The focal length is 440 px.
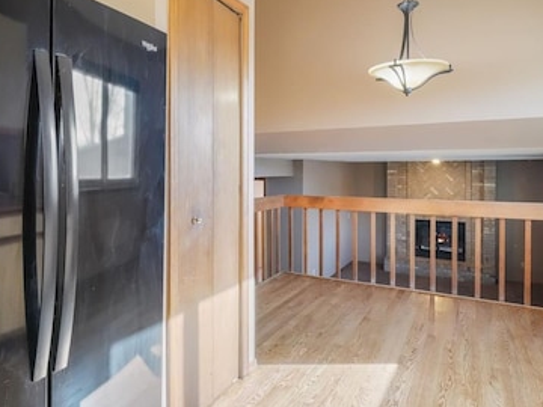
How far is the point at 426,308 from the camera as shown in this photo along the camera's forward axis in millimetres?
3737

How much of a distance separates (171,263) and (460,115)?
3246 mm

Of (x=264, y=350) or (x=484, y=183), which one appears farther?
(x=484, y=183)

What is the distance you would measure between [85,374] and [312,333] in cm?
209

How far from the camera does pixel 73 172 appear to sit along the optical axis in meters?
1.12

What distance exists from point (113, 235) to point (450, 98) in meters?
3.58

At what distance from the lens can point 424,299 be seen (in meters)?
3.96

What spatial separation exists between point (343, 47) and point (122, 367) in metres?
3.82

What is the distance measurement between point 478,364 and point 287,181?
177 inches

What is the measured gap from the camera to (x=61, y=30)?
111 cm

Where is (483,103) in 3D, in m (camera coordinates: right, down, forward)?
(1.79, -0.88, 3.99)

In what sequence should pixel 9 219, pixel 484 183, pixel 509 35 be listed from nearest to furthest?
1. pixel 9 219
2. pixel 509 35
3. pixel 484 183

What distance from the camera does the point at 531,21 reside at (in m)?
3.72

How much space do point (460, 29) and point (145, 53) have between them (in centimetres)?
337

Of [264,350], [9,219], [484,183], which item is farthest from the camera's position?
[484,183]

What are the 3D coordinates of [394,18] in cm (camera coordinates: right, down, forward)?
(113, -174, 417)

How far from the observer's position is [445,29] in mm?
3989

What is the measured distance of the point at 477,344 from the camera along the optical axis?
3069 millimetres

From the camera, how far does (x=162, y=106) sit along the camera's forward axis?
1.59m

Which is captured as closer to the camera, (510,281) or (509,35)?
(509,35)

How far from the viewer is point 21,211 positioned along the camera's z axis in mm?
1030

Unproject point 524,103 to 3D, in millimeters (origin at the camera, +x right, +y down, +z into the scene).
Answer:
(2050, -844, 3866)
